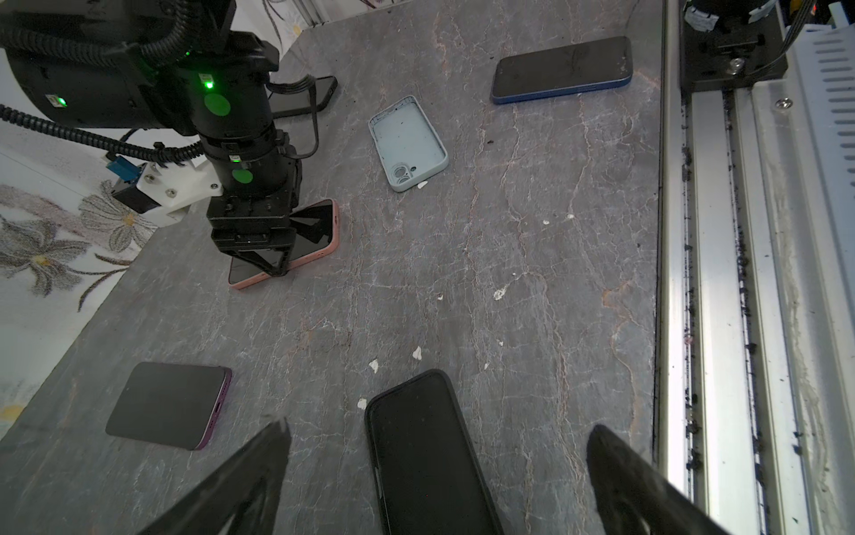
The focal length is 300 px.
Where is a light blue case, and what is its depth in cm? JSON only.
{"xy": [414, 157], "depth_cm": 36.6}
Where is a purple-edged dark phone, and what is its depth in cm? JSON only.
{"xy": [170, 398], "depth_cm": 31.0}
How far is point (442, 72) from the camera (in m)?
0.431
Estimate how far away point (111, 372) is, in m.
0.374
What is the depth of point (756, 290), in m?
0.195
